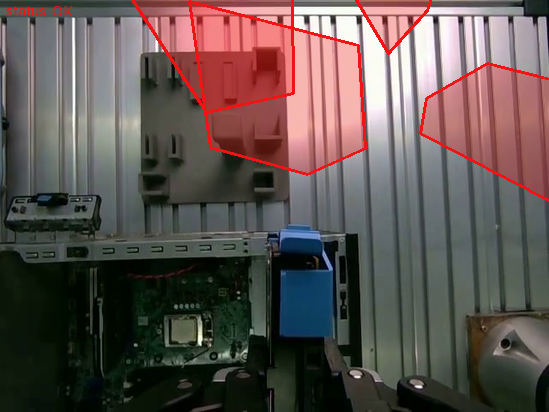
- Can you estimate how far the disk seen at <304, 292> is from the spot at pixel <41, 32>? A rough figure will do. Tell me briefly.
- I'd say 575 millimetres.
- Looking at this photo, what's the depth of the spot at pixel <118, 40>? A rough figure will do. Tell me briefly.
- Estimated at 489 millimetres.
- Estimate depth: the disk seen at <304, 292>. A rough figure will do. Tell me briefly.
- The depth is 122 millimetres.
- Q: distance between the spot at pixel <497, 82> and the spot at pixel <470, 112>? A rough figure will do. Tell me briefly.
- Just about 64 millimetres.
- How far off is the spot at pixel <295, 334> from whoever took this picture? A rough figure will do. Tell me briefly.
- Somewhere near 122 millimetres.
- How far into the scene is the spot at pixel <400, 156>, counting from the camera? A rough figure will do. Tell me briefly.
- Estimated at 503 millimetres.
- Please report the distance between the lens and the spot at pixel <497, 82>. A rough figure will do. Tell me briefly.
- Its depth is about 517 millimetres.
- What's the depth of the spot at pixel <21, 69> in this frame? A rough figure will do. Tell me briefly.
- Somewhere near 479 millimetres.
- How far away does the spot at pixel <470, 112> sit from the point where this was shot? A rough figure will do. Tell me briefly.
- Its depth is about 512 millimetres.
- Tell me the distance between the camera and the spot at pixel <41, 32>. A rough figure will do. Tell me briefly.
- Looks like 482 millimetres.
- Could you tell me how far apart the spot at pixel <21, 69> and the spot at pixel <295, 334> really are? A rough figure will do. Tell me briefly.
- Somewhere around 568 millimetres.
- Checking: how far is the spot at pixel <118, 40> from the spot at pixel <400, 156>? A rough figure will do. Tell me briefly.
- I get 446 millimetres.
